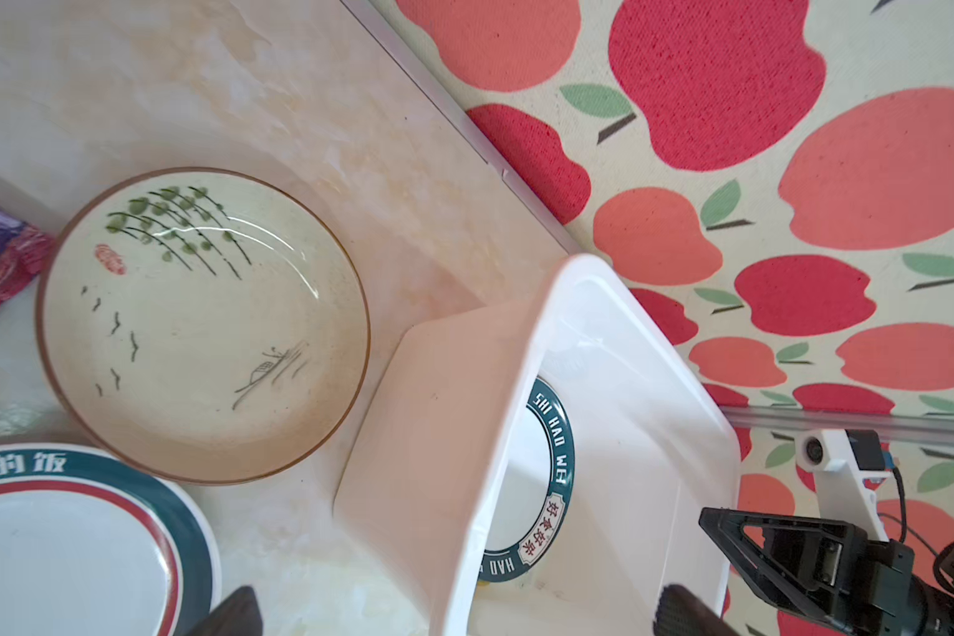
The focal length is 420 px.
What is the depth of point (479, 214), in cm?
42.6
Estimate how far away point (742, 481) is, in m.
0.837
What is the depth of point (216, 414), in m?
0.271
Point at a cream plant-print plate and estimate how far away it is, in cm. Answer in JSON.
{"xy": [201, 323], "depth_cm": 26.4}
